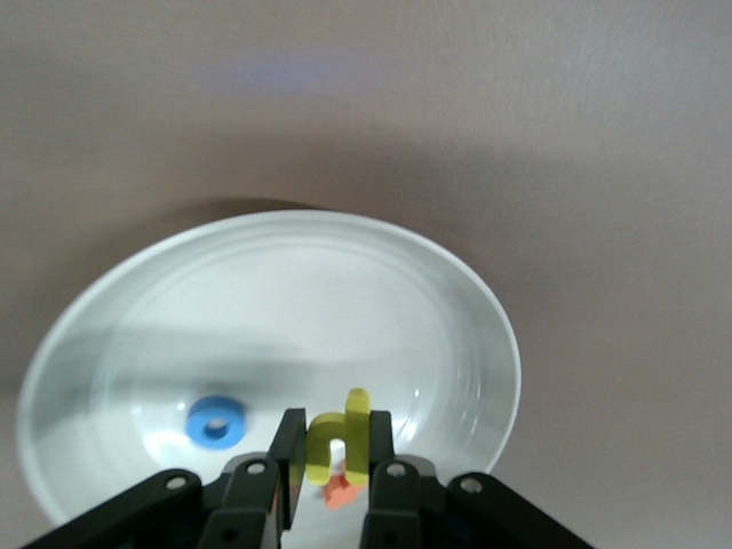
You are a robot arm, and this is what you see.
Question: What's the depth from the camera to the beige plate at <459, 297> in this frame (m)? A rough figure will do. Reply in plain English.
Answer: That's 0.19 metres.

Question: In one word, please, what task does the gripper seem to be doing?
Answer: Grasping

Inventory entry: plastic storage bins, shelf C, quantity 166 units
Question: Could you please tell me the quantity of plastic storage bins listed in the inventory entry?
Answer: The entry lists 166 units of plastic storage bins.

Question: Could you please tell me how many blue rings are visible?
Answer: One blue ring

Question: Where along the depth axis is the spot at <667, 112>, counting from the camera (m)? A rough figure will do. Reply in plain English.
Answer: 0.19 metres or so.

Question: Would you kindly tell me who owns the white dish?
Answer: I'm sorry, but the photo can't show who owns the white dish.

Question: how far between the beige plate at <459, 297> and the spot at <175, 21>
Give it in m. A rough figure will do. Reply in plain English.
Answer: Just about 0.14 metres.

